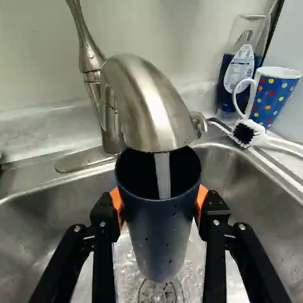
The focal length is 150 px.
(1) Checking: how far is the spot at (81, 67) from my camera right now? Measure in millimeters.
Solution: 248 mm
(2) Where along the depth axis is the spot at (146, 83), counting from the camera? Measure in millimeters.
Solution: 107 mm
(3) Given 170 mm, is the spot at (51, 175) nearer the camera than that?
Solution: No
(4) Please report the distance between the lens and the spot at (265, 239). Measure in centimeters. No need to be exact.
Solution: 32 cm
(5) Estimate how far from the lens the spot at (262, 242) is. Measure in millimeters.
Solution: 323 mm
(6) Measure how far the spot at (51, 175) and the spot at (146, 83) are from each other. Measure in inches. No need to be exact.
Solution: 12 in
